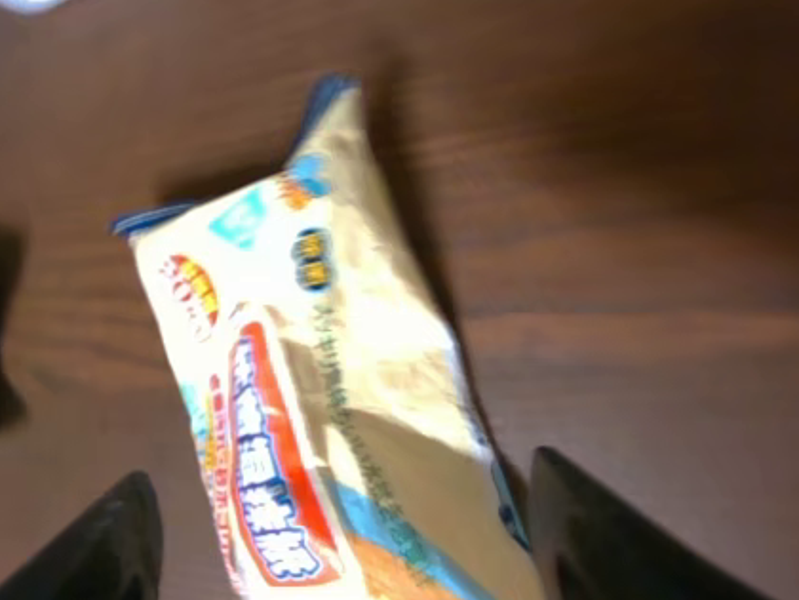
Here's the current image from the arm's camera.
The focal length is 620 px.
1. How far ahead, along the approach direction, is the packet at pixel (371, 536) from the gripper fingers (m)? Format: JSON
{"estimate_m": 0.062}
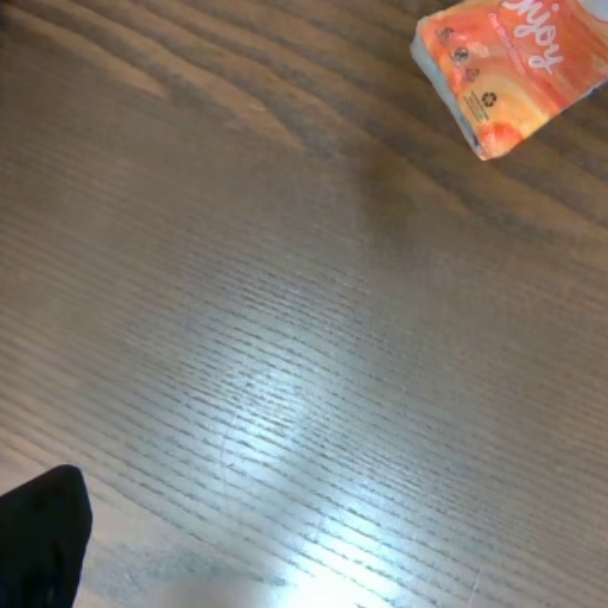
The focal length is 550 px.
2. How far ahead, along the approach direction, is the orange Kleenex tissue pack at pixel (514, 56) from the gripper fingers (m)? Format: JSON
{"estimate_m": 0.125}
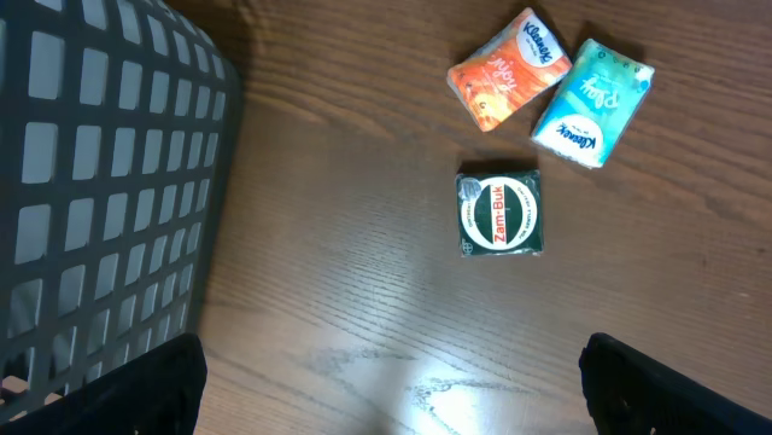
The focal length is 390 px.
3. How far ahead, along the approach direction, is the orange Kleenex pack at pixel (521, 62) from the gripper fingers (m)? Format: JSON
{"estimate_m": 0.217}
